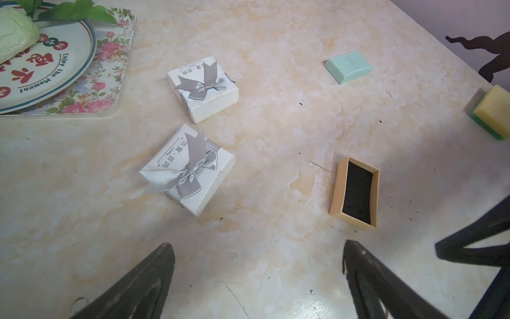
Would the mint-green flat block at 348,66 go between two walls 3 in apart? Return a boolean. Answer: True
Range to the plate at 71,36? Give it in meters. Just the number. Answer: 0.274
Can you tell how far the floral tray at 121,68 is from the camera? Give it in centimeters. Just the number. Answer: 27.9
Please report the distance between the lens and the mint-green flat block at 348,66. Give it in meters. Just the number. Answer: 0.342
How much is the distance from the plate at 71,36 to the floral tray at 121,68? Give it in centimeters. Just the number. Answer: 8.7
